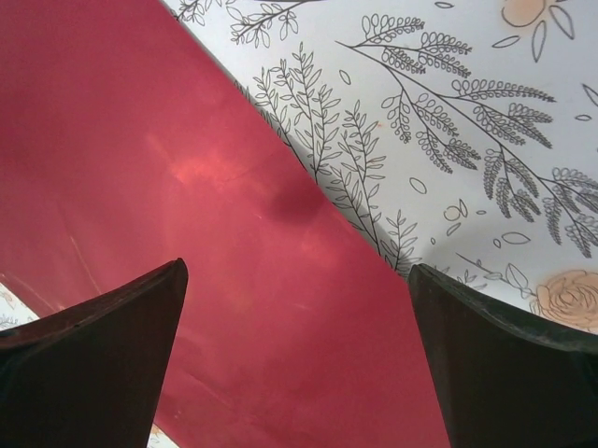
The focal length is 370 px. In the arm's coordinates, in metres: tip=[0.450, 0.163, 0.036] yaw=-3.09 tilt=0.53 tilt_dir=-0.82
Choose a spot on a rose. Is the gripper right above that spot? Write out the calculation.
Rose: at (567, 299)
Where the gripper would land: (313, 245)
Gap right in the picture: about 0.101 m
Gap up in the picture: about -0.002 m
Picture right, in the arm's axes = (cos(yaw), sin(yaw)) = (cos(-3.09), sin(-3.09)) = (-0.999, -0.052)
Picture up, in the arm's axes = (-sin(yaw), cos(yaw)) = (0.052, -0.999)
Move = gap right * picture right + gap up * picture up = 0.101 * (-0.999, -0.052) + (-0.002) * (0.052, -0.999) = (-0.101, -0.003) m
Target = tip + move = (0.450, 0.163) + (-0.101, -0.003) = (0.349, 0.160) m
Distance to move = sqrt((-0.101)^2 + (-0.003)^2) = 0.101 m
Lined up (within 0.02 m)? 0.101 >= 0.02, so no
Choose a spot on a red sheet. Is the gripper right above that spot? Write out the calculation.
Red sheet: at (140, 163)
Where the gripper would land: (313, 245)
Gap right in the picture: about -0.091 m
Gap up in the picture: about 0.029 m
Picture right, in the arm's axes = (cos(yaw), sin(yaw)) = (cos(-3.09), sin(-3.09)) = (-0.999, -0.052)
Picture up, in the arm's axes = (-sin(yaw), cos(yaw)) = (0.052, -0.999)
Move = gap right * picture right + gap up * picture up = -0.091 * (-0.999, -0.052) + 0.029 * (0.052, -0.999) = (0.092, -0.024) m
Target = tip + move = (0.450, 0.163) + (0.092, -0.024) = (0.542, 0.139) m
Distance to move = sqrt(0.092^2 + (-0.024)^2) = 0.095 m
Lined up (within 0.02 m)? 0.095 >= 0.02, so no
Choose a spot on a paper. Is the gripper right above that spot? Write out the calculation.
Paper: at (441, 119)
Where the gripper would land: (313, 245)
Gap right in the picture: about 0.045 m
Gap up in the picture: about 0.060 m
Picture right, in the arm's axes = (cos(yaw), sin(yaw)) = (cos(-3.09), sin(-3.09)) = (-0.999, -0.052)
Picture up, in the arm's axes = (-sin(yaw), cos(yaw)) = (0.052, -0.999)
Move = gap right * picture right + gap up * picture up = 0.045 * (-0.999, -0.052) + 0.060 * (0.052, -0.999) = (-0.042, -0.062) m
Target = tip + move = (0.450, 0.163) + (-0.042, -0.062) = (0.408, 0.101) m
Distance to move = sqrt((-0.042)^2 + (-0.062)^2) = 0.075 m
Lined up (within 0.02 m)? 0.075 >= 0.02, so no
